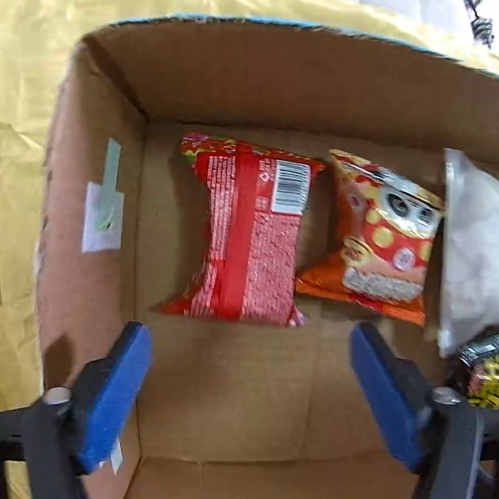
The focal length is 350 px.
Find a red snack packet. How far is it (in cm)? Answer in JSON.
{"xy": [252, 235], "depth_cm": 17.8}
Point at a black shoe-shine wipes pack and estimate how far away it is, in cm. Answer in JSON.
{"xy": [496, 367], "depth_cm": 15.9}
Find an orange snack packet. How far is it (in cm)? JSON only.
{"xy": [381, 240], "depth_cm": 16.9}
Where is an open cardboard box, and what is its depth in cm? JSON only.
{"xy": [89, 201], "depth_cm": 13.4}
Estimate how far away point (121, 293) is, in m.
0.17
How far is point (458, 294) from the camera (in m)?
0.17
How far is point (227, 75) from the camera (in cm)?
14.0
